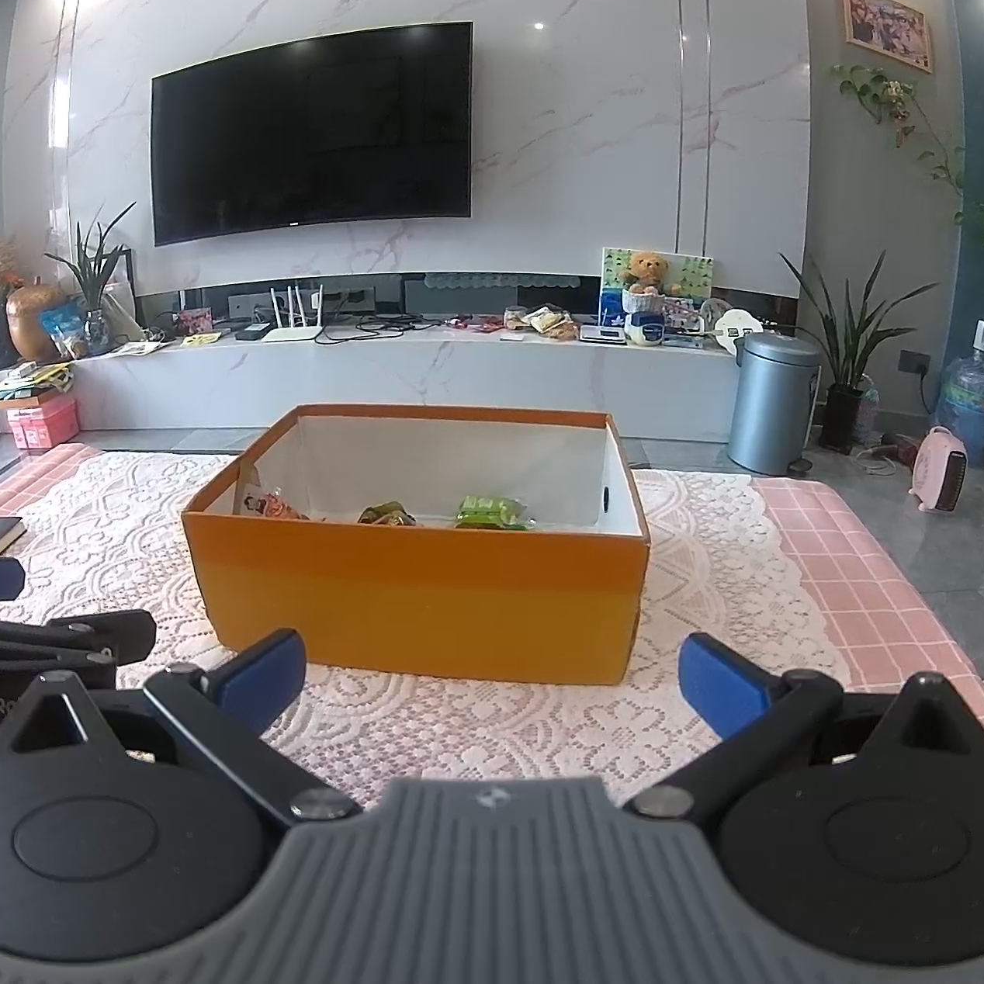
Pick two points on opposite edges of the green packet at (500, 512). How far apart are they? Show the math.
Actual size ≈ 5.8 cm
Edge pixels: (459, 511), (525, 513)
Apparent size = √((525 − 459)² + (513 − 511)²) = 66 px
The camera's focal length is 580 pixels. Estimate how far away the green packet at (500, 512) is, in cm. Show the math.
Distance from the camera = focal length × actual size / apparent size = 580 × 5.8 / 66 = 51.0 cm
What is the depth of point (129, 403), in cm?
190.0
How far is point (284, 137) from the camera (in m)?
1.598
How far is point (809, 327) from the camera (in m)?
1.886
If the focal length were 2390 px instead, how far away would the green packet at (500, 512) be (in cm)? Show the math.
Distance from the camera = focal length × actual size / apparent size = 2390 × 5.8 / 66 = 210.0 cm
